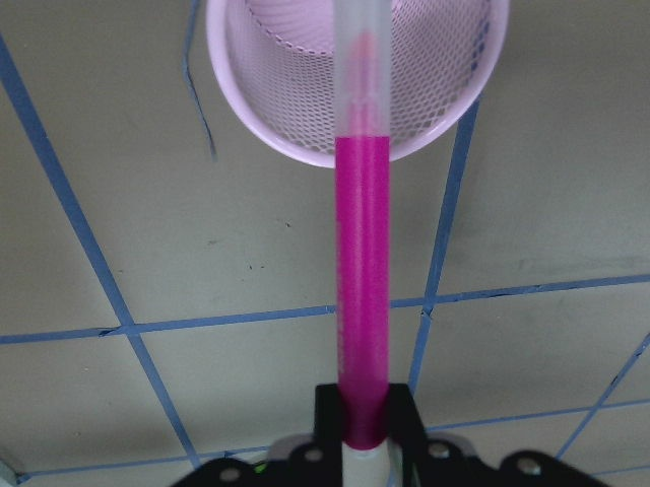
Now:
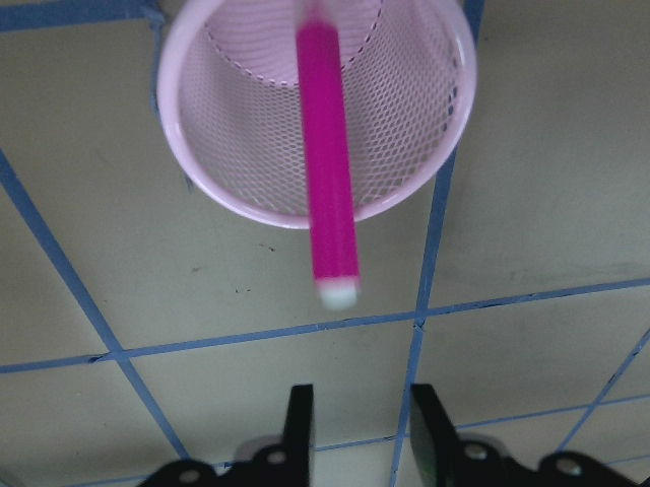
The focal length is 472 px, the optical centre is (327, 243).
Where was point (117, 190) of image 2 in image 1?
[142, 155]
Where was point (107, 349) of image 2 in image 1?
[118, 322]
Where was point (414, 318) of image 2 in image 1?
[423, 304]
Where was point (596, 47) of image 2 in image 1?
[612, 32]
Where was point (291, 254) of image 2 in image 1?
[307, 231]
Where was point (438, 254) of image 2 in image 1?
[449, 238]
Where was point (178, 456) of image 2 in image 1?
[179, 441]
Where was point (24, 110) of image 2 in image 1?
[60, 68]
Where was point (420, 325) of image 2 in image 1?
[428, 312]
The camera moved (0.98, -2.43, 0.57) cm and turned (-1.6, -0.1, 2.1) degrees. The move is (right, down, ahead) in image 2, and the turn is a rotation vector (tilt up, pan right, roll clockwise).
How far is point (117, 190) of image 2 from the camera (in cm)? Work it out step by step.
Match in image 1: (142, 155)
Lens distortion: small
Corrected for the turn = (142, 155) rotated by (1.6, 0.1, -2.1) degrees = (139, 148)
Shift in y = 148 - 190 = -42 px
Pixels from centre = 148 - 243 = -95 px
Depth = (focal length * move down - pixels from centre * move ahead) / shift = (472 * (-2.43) - (-95) * 0.57) / (-42) = (-1146.96 - (-54.15)) / (-42) = -1092.81 / (-42) = 26.0 cm
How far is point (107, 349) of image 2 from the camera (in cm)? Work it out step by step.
Match in image 1: (118, 322)
Lens distortion: small
Corrected for the turn = (118, 322) rotated by (1.6, 0.1, -2.1) degrees = (123, 316)
Shift in y = 316 - 349 = -33 px
Pixels from centre = 316 - 243 = 73 px
Depth = (focal length * move down - pixels from centre * move ahead) / shift = (472 * (-2.43) - 73 * 0.57) / (-33) = (-1146.96 - 41.61) / (-33) = -1188.57 / (-33) = 36.0 cm
